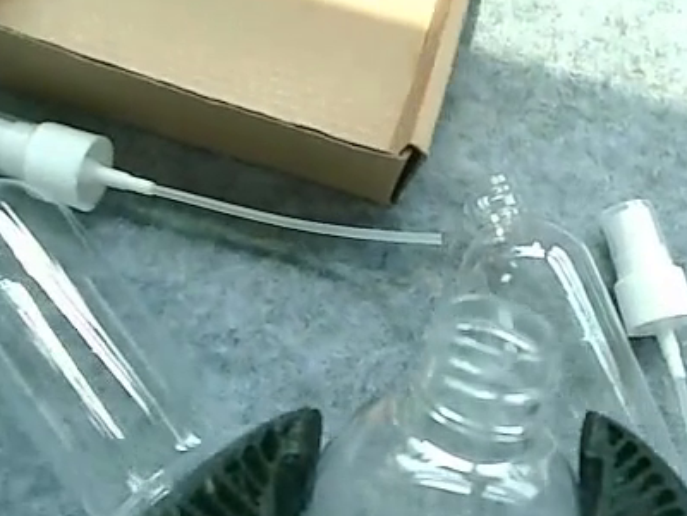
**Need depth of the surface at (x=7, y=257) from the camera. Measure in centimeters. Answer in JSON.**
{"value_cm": 23.9}

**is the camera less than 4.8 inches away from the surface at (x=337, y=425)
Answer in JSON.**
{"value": false}

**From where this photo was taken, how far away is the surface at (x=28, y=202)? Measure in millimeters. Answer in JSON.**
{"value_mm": 245}

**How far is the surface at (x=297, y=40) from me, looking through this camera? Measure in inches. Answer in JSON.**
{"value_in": 10.7}

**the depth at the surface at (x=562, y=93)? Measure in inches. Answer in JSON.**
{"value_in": 11.0}

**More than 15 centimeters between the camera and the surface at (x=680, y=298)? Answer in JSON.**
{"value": true}

